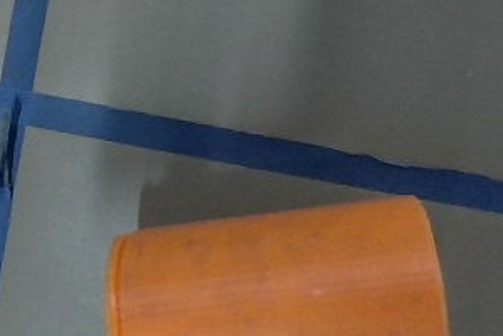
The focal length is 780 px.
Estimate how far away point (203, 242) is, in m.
0.192
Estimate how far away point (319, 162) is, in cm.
22.4
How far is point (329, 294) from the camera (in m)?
0.181
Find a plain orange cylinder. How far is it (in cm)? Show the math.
Position in the image: (274, 304)
Edges: (108, 322), (443, 285)
Apparent span = √((443 - 108)² + (322 - 285)²) = 337 px
Real span ≈ 7.9 cm
Depth = focal length · real span / apparent span = 780 · 7.9 / 337 = 18.3 cm
